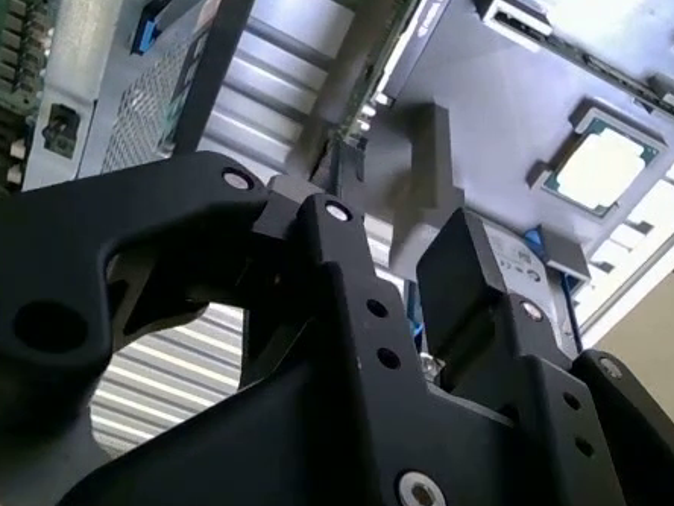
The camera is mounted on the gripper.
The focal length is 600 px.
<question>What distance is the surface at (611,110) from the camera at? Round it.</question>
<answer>Maybe 34 centimetres.</answer>
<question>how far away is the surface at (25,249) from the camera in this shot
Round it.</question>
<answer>Close to 7 centimetres.</answer>
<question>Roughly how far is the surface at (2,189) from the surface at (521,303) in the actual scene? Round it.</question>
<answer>approx 37 centimetres</answer>
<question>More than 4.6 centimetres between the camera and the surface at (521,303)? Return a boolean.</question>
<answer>True</answer>
